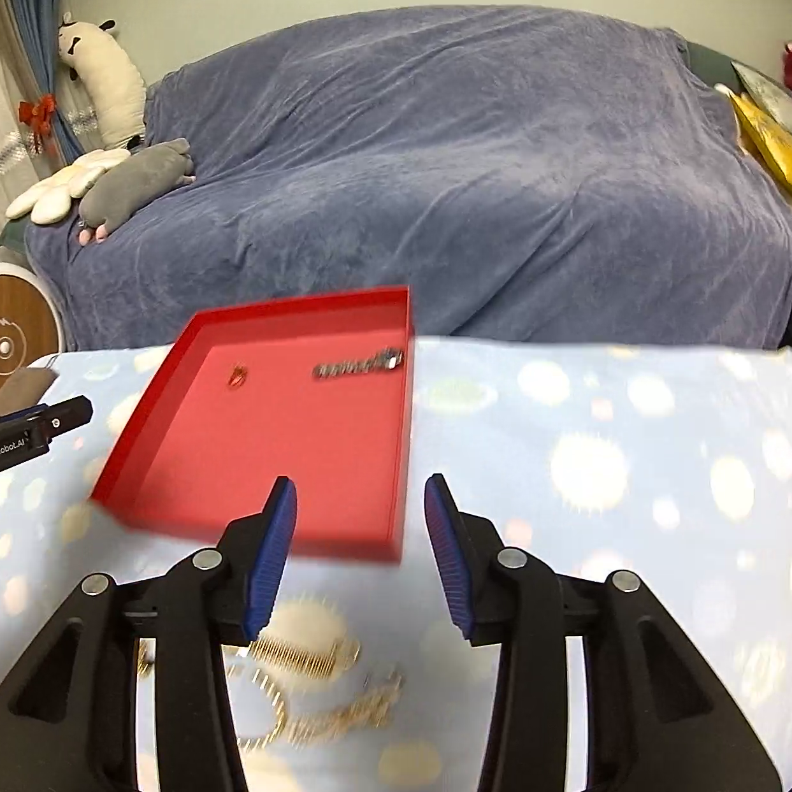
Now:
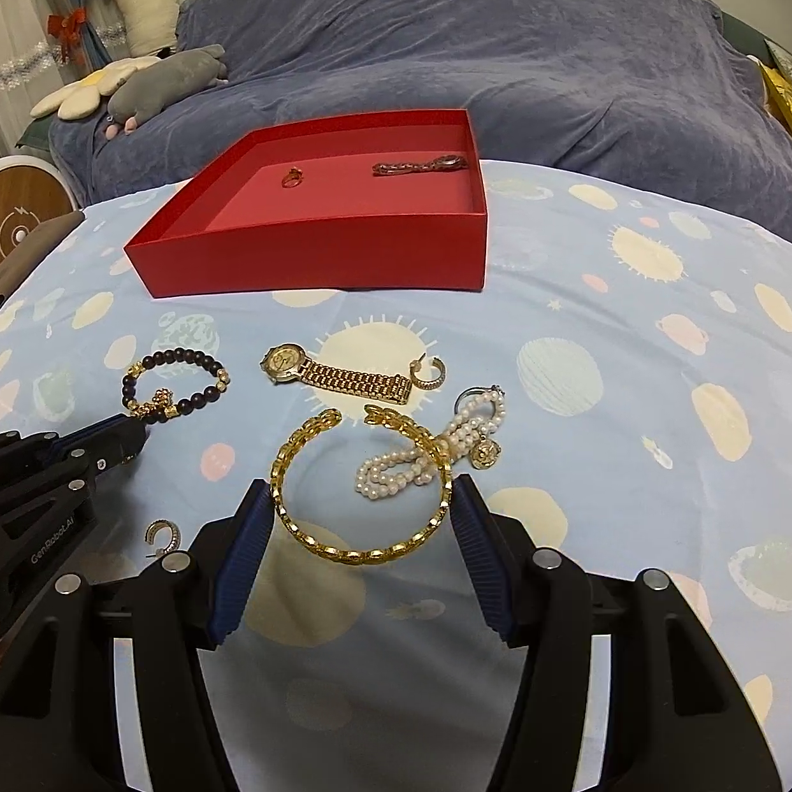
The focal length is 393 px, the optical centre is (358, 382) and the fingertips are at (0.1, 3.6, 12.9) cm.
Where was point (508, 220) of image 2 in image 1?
[440, 457]
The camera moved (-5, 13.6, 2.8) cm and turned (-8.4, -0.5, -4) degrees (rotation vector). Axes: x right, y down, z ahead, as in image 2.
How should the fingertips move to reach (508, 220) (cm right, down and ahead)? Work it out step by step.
In image 1: (440, 457)
Lens distortion: too large to triangulate
Depth by eye ≈ 26.1 cm
Right of the camera ≈ 11.2 cm
Down from the camera ≈ -12.1 cm
From the fingertips = (right, down, depth) - fingertips = (11.2, -12.1, 26.1) - (0.1, 3.6, 12.9) = (11.1, -15.7, 13.2) cm
Between the fingers? no
